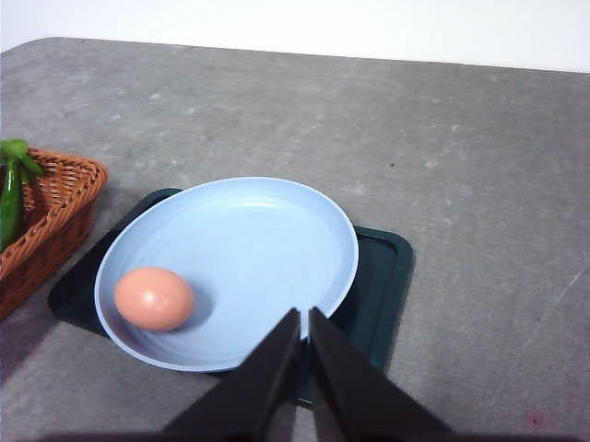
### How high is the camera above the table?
It's 26.5 cm up.

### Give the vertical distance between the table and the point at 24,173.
It's 5.4 cm up.

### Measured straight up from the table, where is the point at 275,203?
Its height is 1.8 cm.

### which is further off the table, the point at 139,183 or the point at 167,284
The point at 167,284 is higher.

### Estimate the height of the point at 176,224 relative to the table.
Its height is 1.8 cm.

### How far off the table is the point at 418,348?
Its height is 0.0 cm.

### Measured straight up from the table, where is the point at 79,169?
It's 5.8 cm up.

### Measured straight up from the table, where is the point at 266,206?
It's 1.6 cm up.

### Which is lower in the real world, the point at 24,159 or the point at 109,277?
The point at 109,277 is lower.

